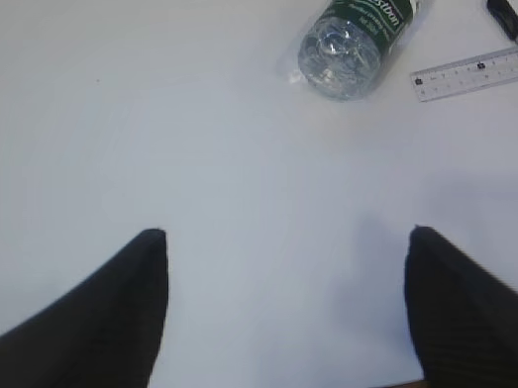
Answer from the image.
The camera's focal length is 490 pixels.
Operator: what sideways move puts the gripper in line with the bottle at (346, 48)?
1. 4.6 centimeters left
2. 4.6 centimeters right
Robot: 2.
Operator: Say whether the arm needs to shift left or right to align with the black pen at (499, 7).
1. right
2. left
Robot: 1.
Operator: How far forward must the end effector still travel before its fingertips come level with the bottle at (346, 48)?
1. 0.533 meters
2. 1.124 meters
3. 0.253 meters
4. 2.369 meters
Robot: 3.
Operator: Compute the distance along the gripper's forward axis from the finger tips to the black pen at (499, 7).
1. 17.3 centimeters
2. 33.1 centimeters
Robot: 2.
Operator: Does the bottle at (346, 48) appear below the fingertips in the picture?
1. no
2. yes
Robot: 1.
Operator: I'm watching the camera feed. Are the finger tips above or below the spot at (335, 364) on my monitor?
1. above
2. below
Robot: 1.
